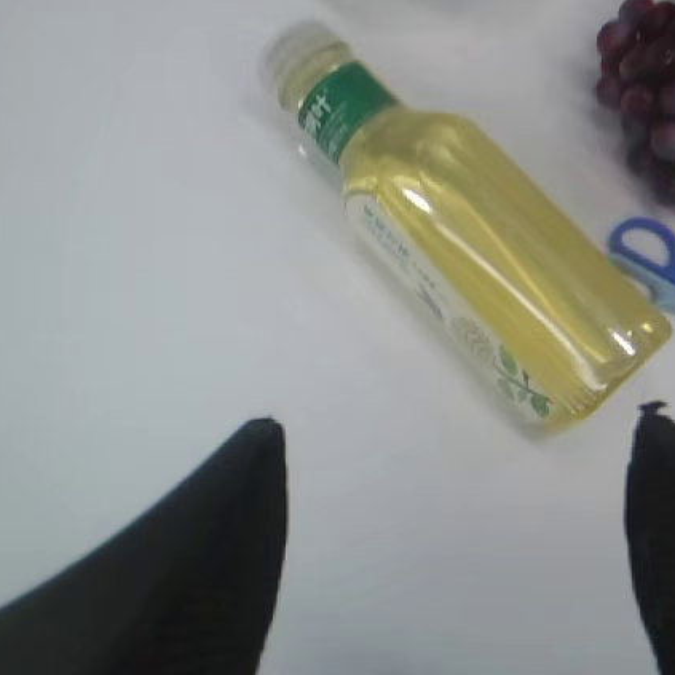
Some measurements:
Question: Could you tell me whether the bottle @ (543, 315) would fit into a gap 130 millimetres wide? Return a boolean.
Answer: True

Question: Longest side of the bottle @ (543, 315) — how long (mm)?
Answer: Around 202 millimetres, longest side.

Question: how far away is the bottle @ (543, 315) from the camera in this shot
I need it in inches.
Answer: Depth: 11.6 inches.

